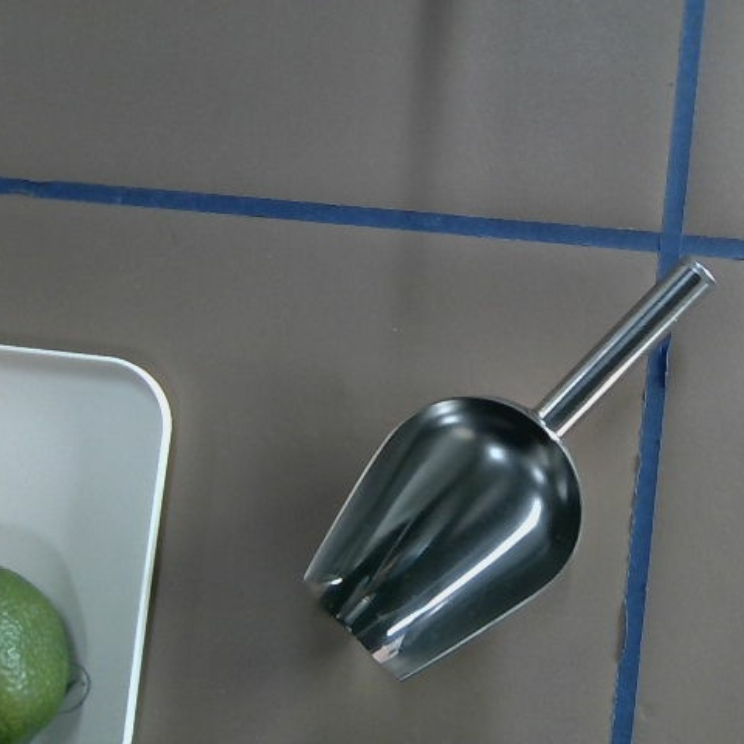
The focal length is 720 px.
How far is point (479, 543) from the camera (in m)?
0.334
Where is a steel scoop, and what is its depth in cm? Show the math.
Location: (456, 526)
Endpoints: (349, 628), (706, 271)
Span in pixels = √((706 - 349)² + (628 - 271)²) = 505 px
Actual span ≈ 23.5 cm
Depth = focal length · actual span / span in pixels = 720 · 23.5 / 505 = 33.5 cm
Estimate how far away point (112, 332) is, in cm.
37.9
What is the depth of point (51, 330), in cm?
38.2
